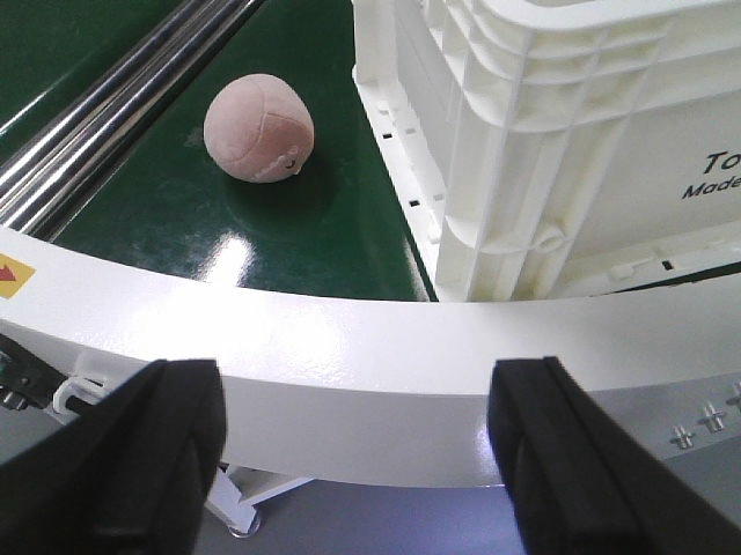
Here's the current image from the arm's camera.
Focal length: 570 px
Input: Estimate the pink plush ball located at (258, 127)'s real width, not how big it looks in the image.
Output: 3.2 inches.
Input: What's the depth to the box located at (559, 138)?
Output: 10.0 inches.
